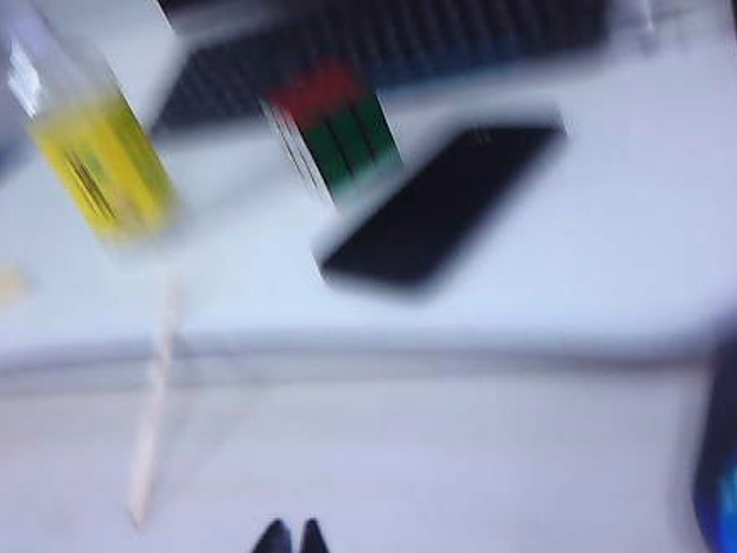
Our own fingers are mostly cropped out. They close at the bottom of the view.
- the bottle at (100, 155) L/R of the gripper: left
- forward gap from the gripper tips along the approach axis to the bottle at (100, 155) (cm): 38.4
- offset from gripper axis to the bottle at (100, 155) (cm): left by 16.1, down by 7.5
